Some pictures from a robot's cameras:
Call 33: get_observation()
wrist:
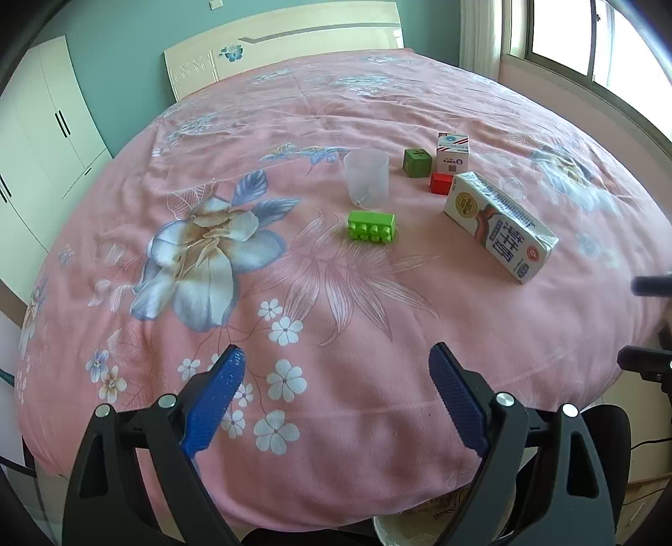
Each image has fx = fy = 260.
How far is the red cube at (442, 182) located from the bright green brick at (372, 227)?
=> My estimate is 12 centimeters.
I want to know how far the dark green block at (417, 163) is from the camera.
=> Close to 30 centimeters.
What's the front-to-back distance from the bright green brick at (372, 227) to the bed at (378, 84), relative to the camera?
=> The bed at (378, 84) is 40 centimeters farther back.
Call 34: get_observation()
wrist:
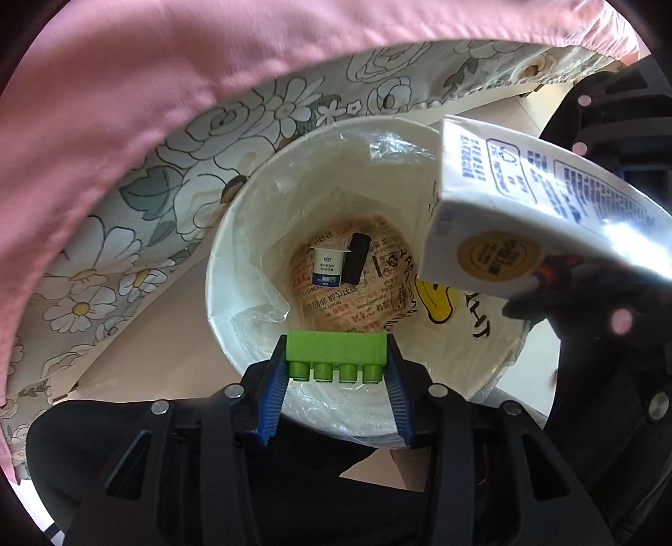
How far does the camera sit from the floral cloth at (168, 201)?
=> I'd estimate 11 centimeters.
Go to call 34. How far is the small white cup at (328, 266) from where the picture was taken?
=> Depth: 39 centimeters.
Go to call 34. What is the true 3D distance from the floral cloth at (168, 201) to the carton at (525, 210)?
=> Looks like 15 centimeters.
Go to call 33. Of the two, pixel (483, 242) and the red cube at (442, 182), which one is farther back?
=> The red cube at (442, 182) sits farther back.
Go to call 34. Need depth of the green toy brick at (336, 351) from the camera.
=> Around 10 centimeters.
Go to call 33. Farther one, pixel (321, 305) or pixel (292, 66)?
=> I'd go with pixel (292, 66).
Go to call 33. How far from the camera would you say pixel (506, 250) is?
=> 20 centimeters or so.
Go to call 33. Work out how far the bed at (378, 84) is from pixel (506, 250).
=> 72 centimeters
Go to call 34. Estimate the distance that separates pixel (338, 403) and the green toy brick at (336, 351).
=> 11 centimeters
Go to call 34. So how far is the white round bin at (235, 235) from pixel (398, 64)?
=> About 17 centimeters apart.
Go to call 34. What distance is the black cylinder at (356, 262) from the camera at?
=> I'd say 43 centimeters.
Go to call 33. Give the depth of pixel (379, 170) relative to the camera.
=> Roughly 24 centimeters from the viewpoint.
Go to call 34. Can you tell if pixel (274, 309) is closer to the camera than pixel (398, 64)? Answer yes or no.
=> No
